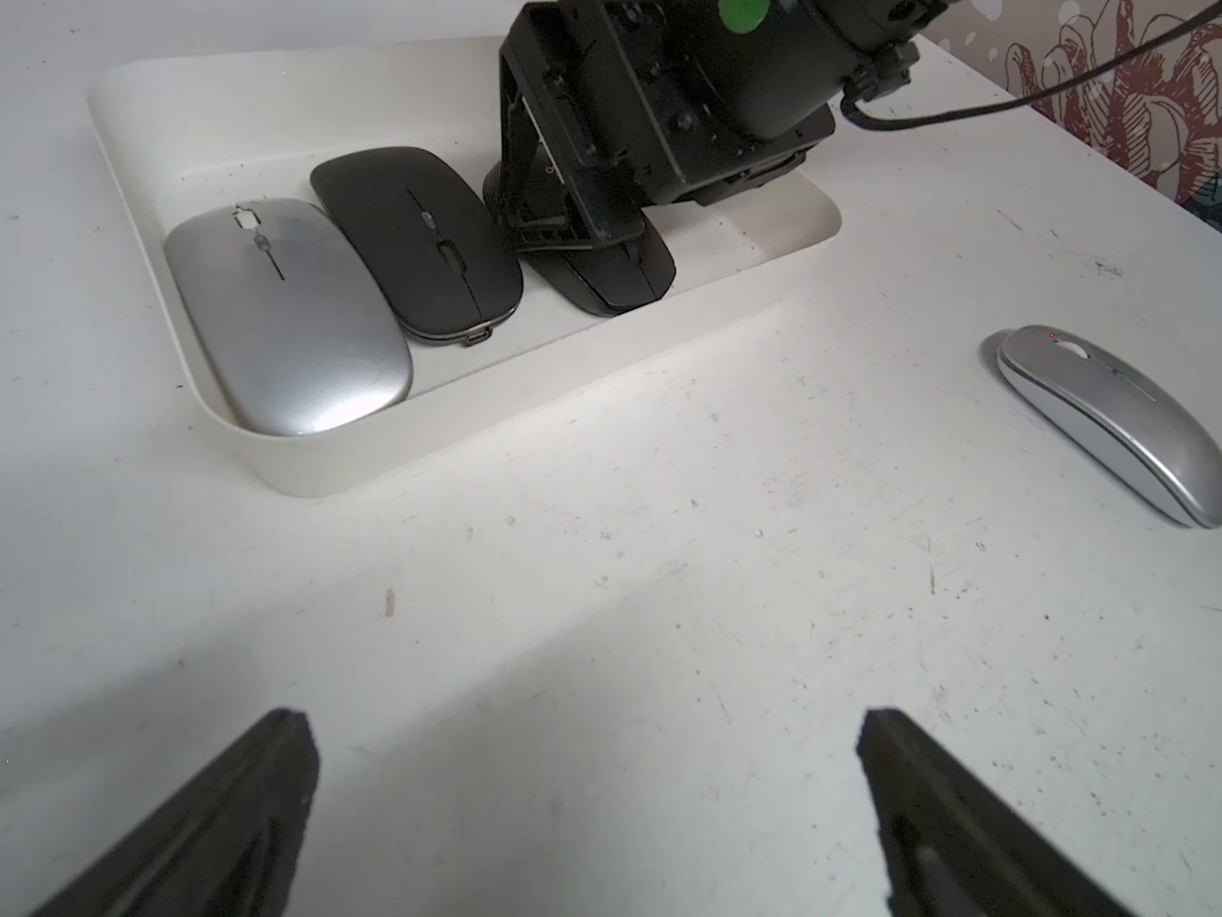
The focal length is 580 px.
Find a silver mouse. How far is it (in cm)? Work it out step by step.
Pixel: (1095, 397)
Edges: (1094, 455), (1154, 383)
Span in pixels = √((1154 − 1094)² + (455 − 383)²) = 94 px
True span ≈ 4.6 cm
Distance = focal length × true span ÷ span in pixels = 580 × 4.6 ÷ 94 = 28.4 cm
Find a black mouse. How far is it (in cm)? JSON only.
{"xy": [407, 210], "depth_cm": 23.1}
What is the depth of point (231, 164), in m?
0.262
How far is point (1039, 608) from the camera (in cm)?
21.7
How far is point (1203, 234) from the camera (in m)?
0.458
